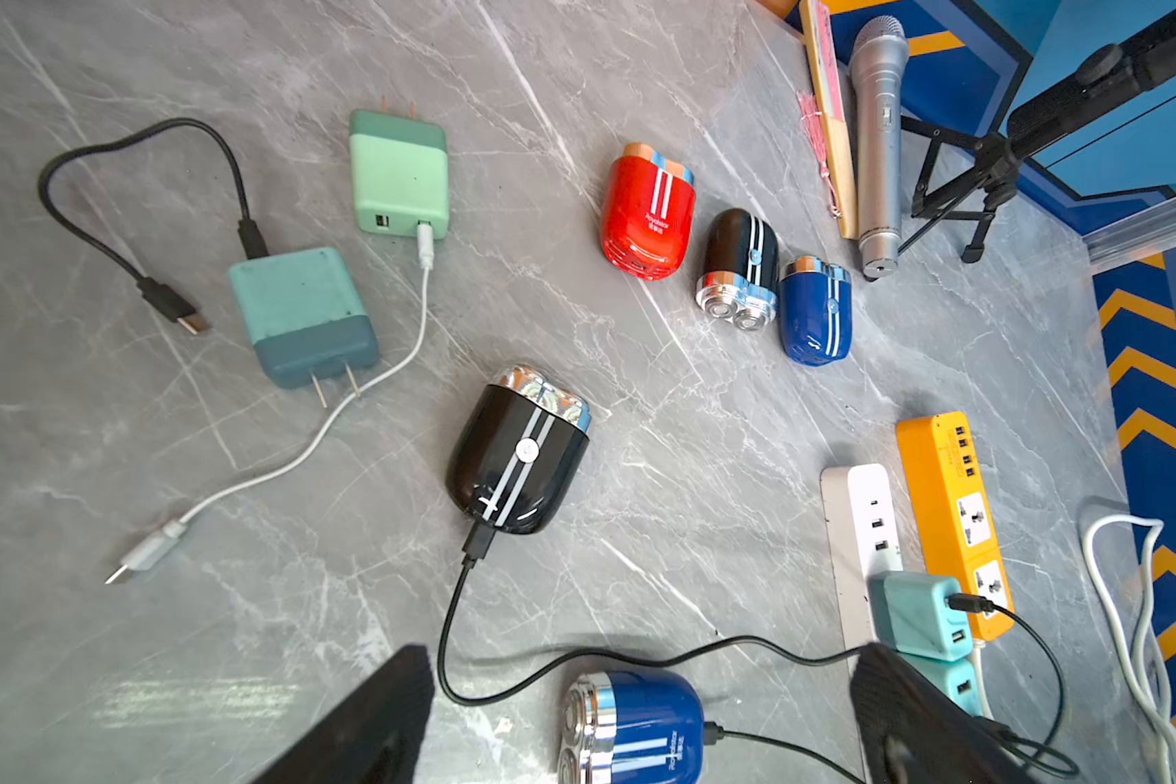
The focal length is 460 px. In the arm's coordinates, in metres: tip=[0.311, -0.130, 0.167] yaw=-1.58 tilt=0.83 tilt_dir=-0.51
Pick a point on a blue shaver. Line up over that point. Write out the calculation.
Blue shaver: at (630, 745)
Going straight down, the gripper lands at: (501, 587)
Gap right in the picture ≈ 0.055 m
Gap up in the picture ≈ -0.063 m
Picture right, in the arm's axes = (cos(yaw), sin(yaw)) = (cos(-1.58), sin(-1.58)) = (-0.009, -1.000)
Picture up, in the arm's axes = (-sin(yaw), cos(yaw)) = (1.000, -0.009)
Move = gap right * picture right + gap up * picture up = 0.055 * (-0.009, -1.000) + (-0.063) * (1.000, -0.009) = (-0.063, -0.054) m
Goal = tip + move = (0.311, -0.130) + (-0.063, -0.054) = (0.248, -0.184) m
Length of the move = sqrt((-0.063)^2 + (-0.054)^2) = 0.083 m
Lined up before the move (within 0.02 m)? 0.083 >= 0.02, so no
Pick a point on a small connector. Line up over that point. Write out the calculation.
Small connector: at (480, 542)
Going straight down, the gripper lands at: (501, 587)
Gap right in the picture ≈ -0.014 m
Gap up in the picture ≈ 0.020 m
Picture right, in the arm's axes = (cos(yaw), sin(yaw)) = (cos(-1.58), sin(-1.58)) = (-0.009, -1.000)
Picture up, in the arm's axes = (-sin(yaw), cos(yaw)) = (1.000, -0.009)
Move = gap right * picture right + gap up * picture up = -0.014 * (-0.009, -1.000) + 0.020 * (1.000, -0.009) = (0.020, 0.014) m
Goal = tip + move = (0.311, -0.130) + (0.020, 0.014) = (0.331, -0.116) m
Length of the move = sqrt(0.020^2 + 0.014^2) = 0.024 m
Lined up before the move (within 0.02 m)? 0.024 >= 0.02, so no
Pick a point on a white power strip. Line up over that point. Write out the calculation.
White power strip: at (859, 530)
Going straight down, the gripper lands at: (501, 587)
Gap right in the picture ≈ 0.226 m
Gap up in the picture ≈ 0.024 m
Picture right, in the arm's axes = (cos(yaw), sin(yaw)) = (cos(-1.58), sin(-1.58)) = (-0.009, -1.000)
Picture up, in the arm's axes = (-sin(yaw), cos(yaw)) = (1.000, -0.009)
Move = gap right * picture right + gap up * picture up = 0.226 * (-0.009, -1.000) + 0.024 * (1.000, -0.009) = (0.022, -0.226) m
Goal = tip + move = (0.311, -0.130) + (0.022, -0.226) = (0.333, -0.356) m
Length of the move = sqrt(0.022^2 + (-0.226)^2) = 0.227 m
Lined up before the move (within 0.02 m)? 0.227 >= 0.02, so no
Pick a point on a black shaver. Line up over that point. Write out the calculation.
Black shaver: at (518, 452)
Going straight down, the gripper lands at: (501, 587)
Gap right in the picture ≈ -0.003 m
Gap up in the picture ≈ 0.057 m
Picture right, in the arm's axes = (cos(yaw), sin(yaw)) = (cos(-1.58), sin(-1.58)) = (-0.009, -1.000)
Picture up, in the arm's axes = (-sin(yaw), cos(yaw)) = (1.000, -0.009)
Move = gap right * picture right + gap up * picture up = -0.003 * (-0.009, -1.000) + 0.057 * (1.000, -0.009) = (0.057, 0.002) m
Goal = tip + move = (0.311, -0.130) + (0.057, 0.002) = (0.368, -0.128) m
Length of the move = sqrt(0.057^2 + 0.002^2) = 0.057 m
Lined up before the move (within 0.02 m)? 0.057 >= 0.02, so no
